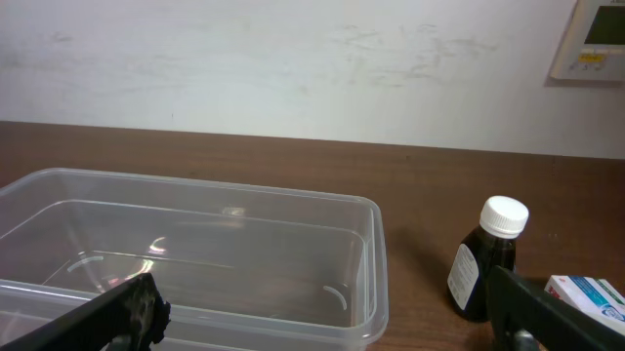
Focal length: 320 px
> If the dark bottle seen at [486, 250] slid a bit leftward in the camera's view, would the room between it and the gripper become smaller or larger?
Smaller
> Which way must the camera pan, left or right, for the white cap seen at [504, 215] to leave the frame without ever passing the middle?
Left
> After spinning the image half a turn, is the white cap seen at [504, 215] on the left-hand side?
Yes
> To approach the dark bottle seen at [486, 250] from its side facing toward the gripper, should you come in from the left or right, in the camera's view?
Left
